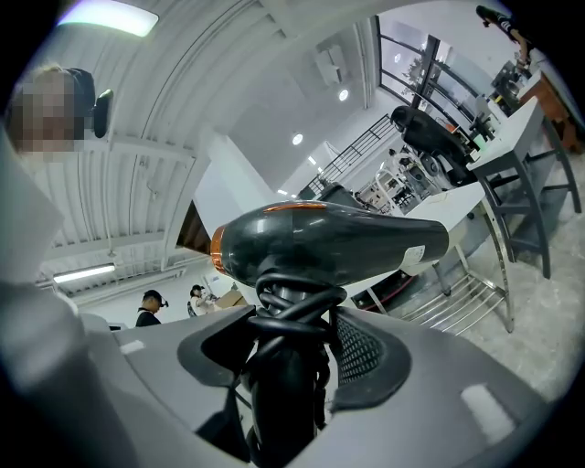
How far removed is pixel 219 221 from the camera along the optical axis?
5.271ft

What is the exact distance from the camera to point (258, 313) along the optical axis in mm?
97

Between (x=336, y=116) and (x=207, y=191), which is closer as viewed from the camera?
(x=207, y=191)

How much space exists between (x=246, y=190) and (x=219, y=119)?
1.060m

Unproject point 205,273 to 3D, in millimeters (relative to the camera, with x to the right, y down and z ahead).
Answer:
(-2689, 1160, 3836)

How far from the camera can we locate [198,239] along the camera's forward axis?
104.06 inches

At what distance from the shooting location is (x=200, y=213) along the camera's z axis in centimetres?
175.1

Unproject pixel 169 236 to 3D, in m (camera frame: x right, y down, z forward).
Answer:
(-2.240, -0.007, 2.058)

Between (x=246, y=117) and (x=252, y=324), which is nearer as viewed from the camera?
(x=252, y=324)

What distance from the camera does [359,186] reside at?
5412mm

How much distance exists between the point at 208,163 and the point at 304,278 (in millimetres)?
2060

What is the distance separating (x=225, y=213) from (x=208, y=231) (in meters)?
0.400

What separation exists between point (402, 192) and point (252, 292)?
5448mm

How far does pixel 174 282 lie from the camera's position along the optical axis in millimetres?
3033

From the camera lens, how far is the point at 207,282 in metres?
3.797

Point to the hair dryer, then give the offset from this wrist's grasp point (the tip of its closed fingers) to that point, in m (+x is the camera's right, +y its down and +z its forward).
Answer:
(337, 242), offset (0.039, -0.049, -0.013)

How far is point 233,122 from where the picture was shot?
1.286 meters

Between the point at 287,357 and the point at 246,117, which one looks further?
the point at 246,117
